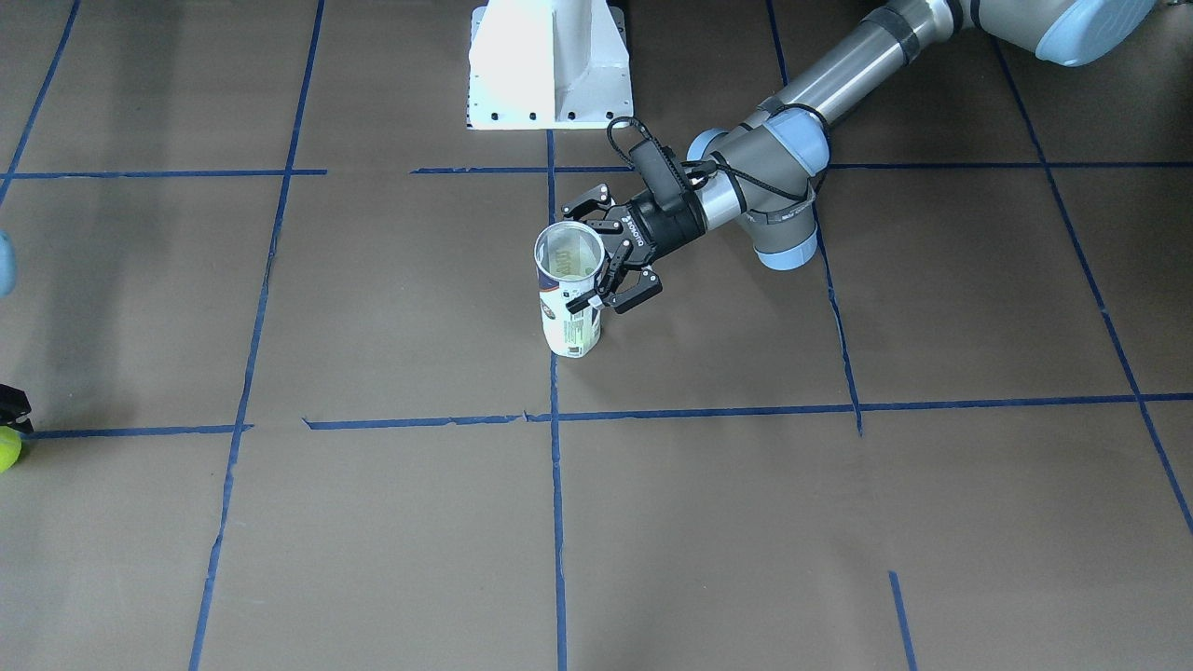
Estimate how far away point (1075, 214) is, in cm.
101.2
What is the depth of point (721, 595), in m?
0.755
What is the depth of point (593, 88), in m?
1.049
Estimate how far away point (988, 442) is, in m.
0.848
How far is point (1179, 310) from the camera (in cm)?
94.6
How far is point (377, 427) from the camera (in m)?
0.818
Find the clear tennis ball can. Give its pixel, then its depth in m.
(569, 255), 0.762 m
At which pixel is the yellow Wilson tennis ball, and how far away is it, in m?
(565, 260), 0.765 m
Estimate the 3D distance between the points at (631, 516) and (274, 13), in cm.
102.8
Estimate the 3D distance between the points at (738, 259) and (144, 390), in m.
0.815
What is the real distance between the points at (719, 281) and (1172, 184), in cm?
78.7
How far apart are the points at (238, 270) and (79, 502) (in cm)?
34.1
